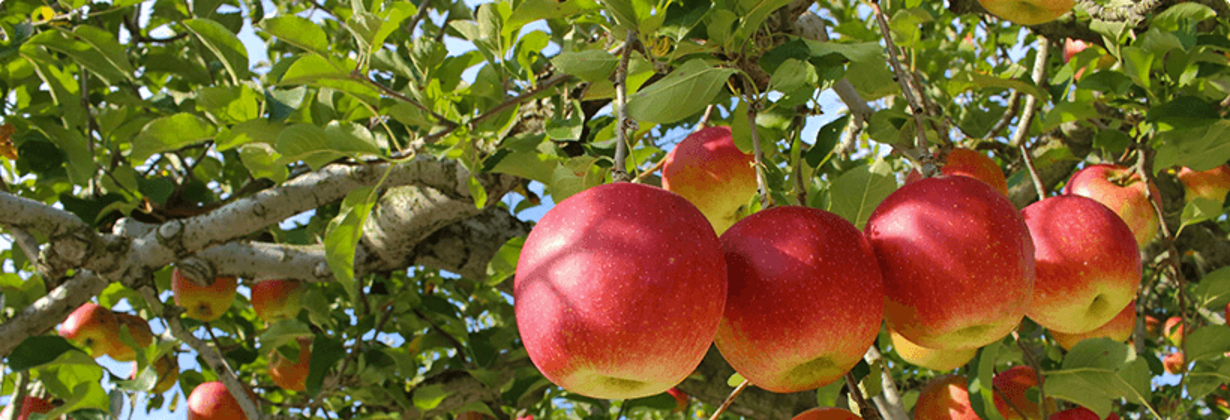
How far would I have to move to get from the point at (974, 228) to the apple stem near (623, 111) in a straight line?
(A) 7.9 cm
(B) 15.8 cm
(B) 15.8 cm
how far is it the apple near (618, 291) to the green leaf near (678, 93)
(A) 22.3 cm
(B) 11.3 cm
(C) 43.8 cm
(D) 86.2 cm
(B) 11.3 cm
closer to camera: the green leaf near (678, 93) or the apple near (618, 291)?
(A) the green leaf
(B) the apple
(B) the apple
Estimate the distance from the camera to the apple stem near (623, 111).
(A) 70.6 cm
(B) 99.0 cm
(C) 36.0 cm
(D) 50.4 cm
(C) 36.0 cm
